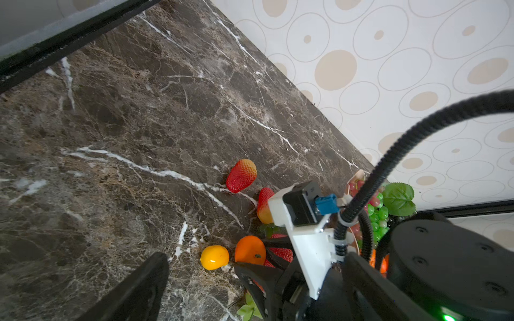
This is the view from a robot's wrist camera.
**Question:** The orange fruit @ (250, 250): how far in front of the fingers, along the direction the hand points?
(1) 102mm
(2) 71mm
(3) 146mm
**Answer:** (1) 102mm

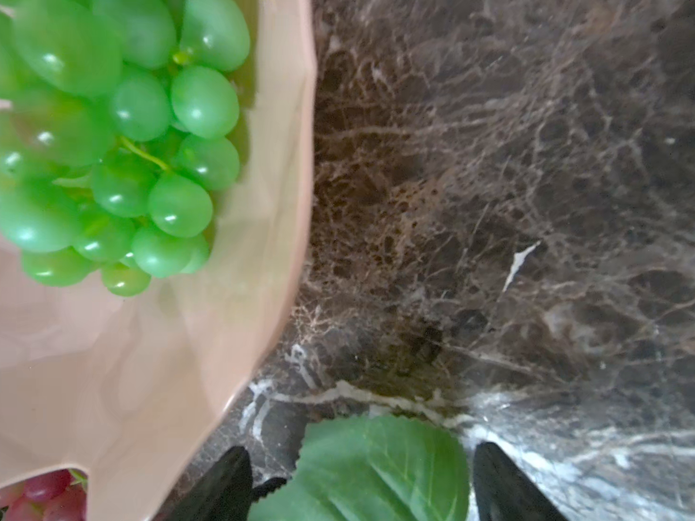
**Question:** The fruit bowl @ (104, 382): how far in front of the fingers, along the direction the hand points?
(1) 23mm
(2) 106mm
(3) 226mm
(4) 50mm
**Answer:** (4) 50mm

